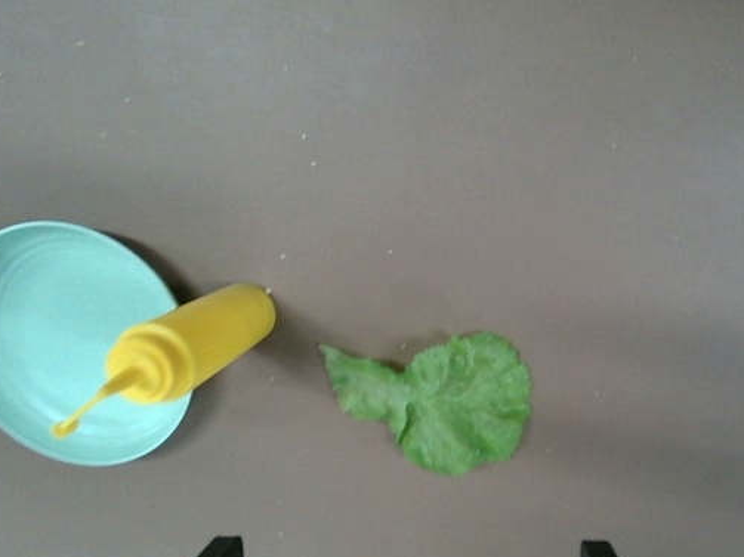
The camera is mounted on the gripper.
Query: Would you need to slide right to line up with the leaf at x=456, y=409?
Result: yes
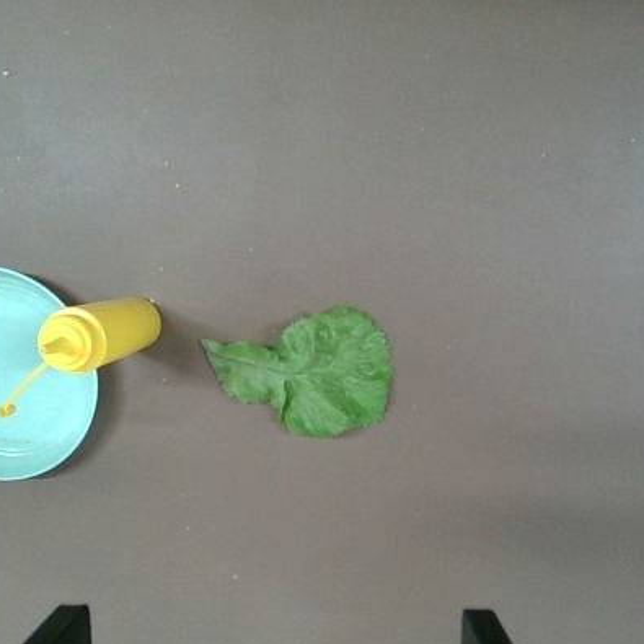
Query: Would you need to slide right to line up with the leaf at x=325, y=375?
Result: yes
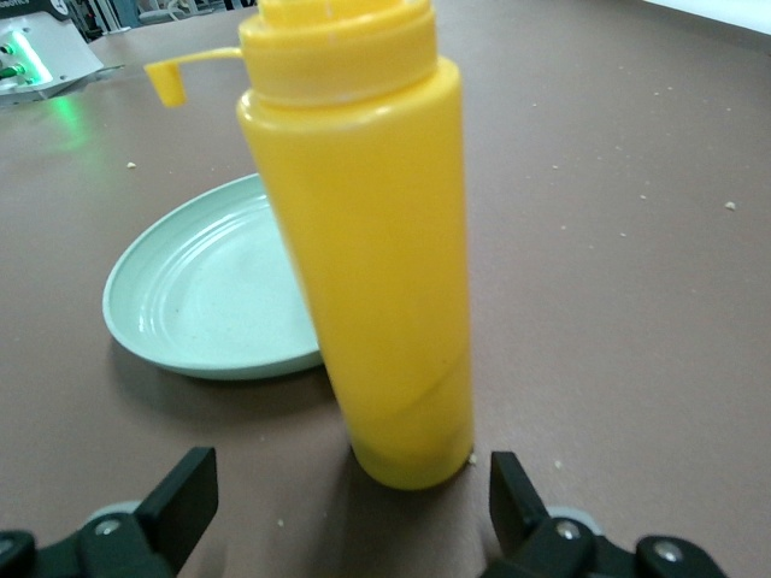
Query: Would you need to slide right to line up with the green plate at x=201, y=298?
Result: no
